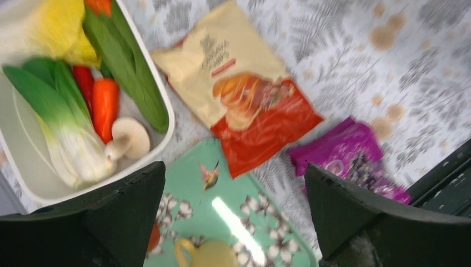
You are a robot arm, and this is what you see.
- If the gripper moves 40 centimetres in the direction it points, is it still short of the orange bag at <229, 79>, or not? Format: JSON
- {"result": false}
- Along the approach axis only, how far from the fingertips to the smooth yellow cup at <215, 255> in centimeters? Format: JSON
- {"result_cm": 2.5}
- Left or right: which way must the jaws travel to line up with the orange bag at <229, 79>? Format: JSON
- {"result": "left"}
- What's the sideways correction so the jaws line up with the glossy green tray at <229, 213> in centimeters? Format: JSON Use signs: + is right.
- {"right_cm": -1.0}
- lateral offset of the smooth yellow cup at <215, 255> from the gripper fingers in centimeters? Format: JSON Count right as positive.
- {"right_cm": -3.5}
- how far ahead of the gripper tips is the glossy green tray at <229, 213> along its axis
Use centimeters. Format: JSON
- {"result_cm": 8.5}
